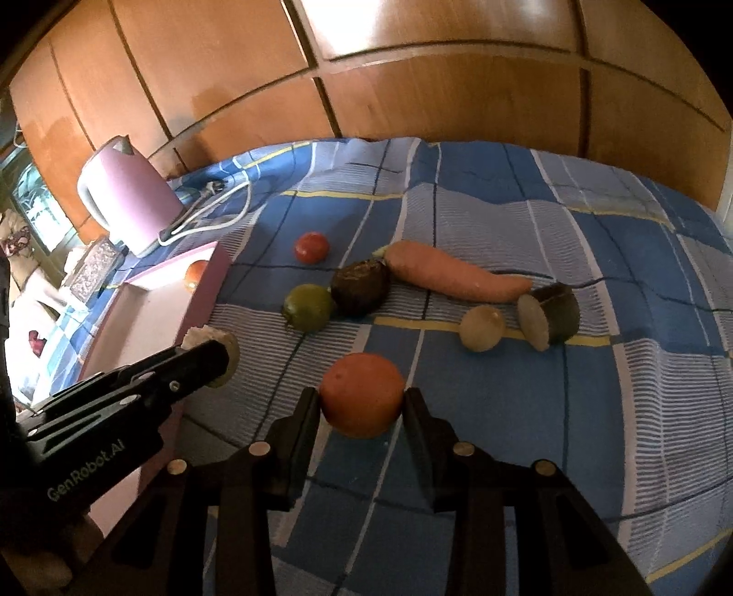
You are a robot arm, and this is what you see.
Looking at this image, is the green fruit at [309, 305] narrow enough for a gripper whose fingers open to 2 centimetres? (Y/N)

N

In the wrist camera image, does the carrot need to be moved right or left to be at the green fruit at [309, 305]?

left

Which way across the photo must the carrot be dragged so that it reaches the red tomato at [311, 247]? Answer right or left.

left

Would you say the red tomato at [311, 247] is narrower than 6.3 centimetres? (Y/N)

Y

